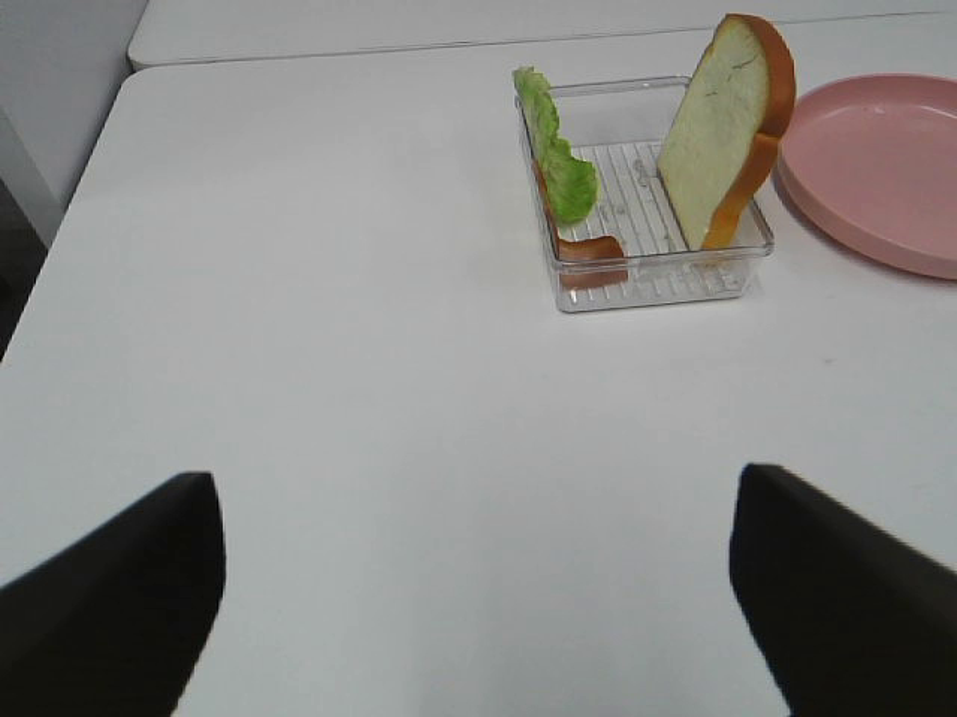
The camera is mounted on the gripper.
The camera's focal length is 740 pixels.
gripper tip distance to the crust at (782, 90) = 0.372 meters
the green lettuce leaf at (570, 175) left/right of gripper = right
